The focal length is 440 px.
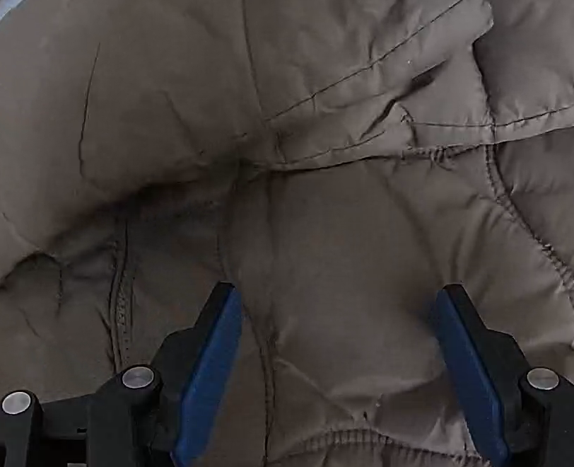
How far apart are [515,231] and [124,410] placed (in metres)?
0.10

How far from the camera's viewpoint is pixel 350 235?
12.7 cm

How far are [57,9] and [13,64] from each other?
0.04 m

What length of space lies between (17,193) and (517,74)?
187 millimetres

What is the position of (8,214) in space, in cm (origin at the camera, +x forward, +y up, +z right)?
(16.2, 0.4, -12.2)

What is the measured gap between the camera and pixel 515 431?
2.43 inches

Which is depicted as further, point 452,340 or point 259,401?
point 259,401

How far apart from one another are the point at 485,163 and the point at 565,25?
0.05 m

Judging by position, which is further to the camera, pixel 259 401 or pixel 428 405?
pixel 259 401

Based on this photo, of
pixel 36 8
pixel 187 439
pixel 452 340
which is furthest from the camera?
pixel 36 8

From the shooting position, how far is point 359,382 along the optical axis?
4.42 inches

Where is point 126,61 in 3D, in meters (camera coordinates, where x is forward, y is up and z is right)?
(0.141, 0.060, -0.060)

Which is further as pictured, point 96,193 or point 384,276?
point 96,193

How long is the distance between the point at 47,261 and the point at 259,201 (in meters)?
0.12

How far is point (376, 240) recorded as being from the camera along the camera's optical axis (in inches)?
4.83

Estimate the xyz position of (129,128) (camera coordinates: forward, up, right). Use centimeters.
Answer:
(13.3, 3.3, -5.2)

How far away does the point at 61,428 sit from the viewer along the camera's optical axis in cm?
7.1

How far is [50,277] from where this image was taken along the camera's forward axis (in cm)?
18.5

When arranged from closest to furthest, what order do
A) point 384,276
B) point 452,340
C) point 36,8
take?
point 452,340
point 384,276
point 36,8

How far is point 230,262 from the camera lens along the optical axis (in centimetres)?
14.3

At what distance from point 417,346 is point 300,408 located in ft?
0.13

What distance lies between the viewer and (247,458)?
12.3 centimetres

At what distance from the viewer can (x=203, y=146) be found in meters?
0.13
